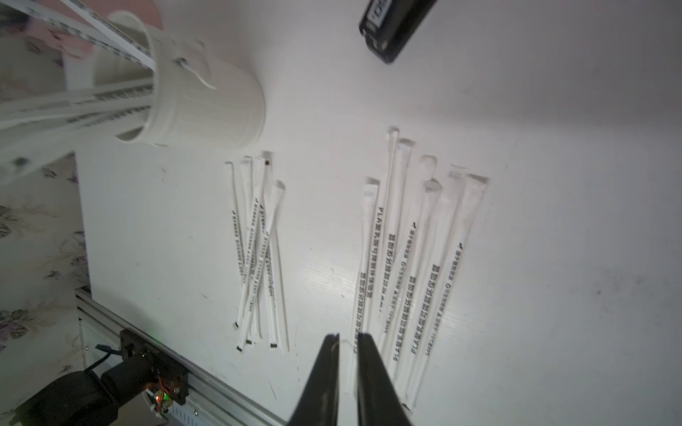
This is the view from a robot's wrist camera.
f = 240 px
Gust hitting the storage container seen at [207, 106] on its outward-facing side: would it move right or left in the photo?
right
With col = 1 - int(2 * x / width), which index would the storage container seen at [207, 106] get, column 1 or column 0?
column 1
